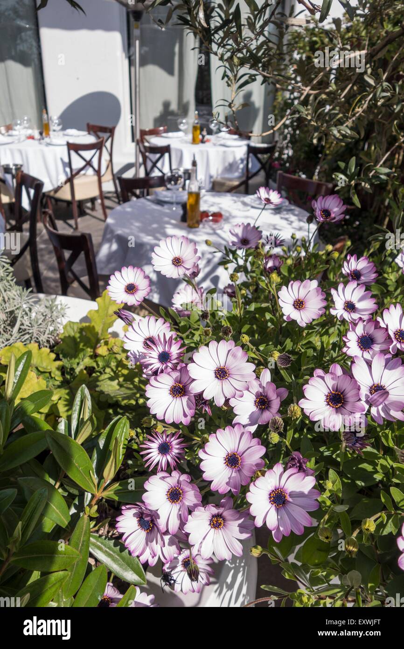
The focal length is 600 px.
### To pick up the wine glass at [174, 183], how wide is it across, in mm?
approx. 94 mm

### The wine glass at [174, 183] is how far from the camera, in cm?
approx. 300.2 cm

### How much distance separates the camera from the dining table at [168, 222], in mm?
approx. 2736 mm

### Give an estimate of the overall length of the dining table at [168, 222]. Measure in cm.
approx. 98.1 cm

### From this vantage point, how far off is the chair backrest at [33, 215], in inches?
approx. 112.6 in

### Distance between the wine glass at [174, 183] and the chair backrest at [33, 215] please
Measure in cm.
approx. 70.6 cm

